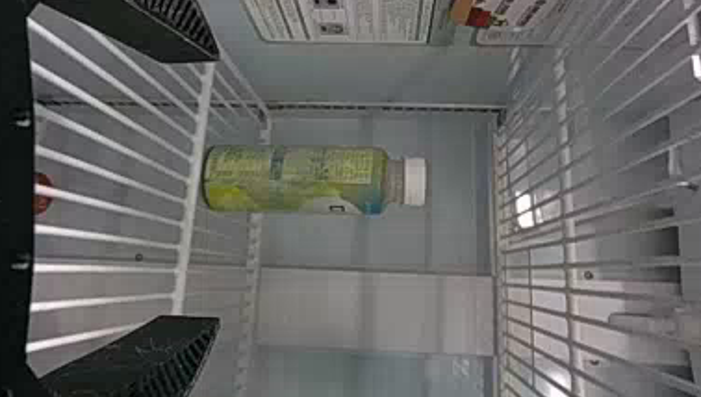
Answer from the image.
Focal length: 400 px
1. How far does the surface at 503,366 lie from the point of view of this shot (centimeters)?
approximately 41 centimeters
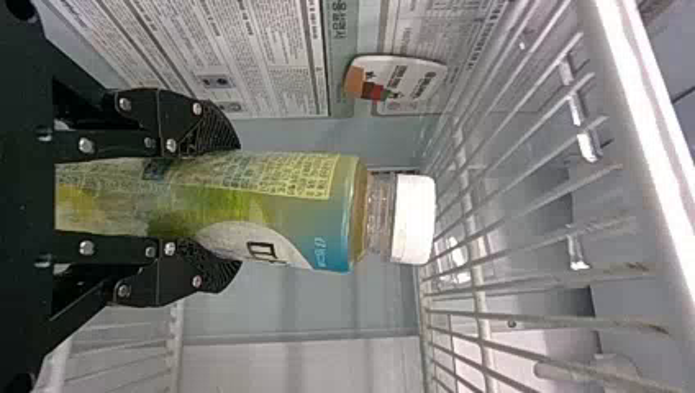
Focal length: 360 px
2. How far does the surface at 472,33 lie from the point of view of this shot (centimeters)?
approximately 22 centimeters
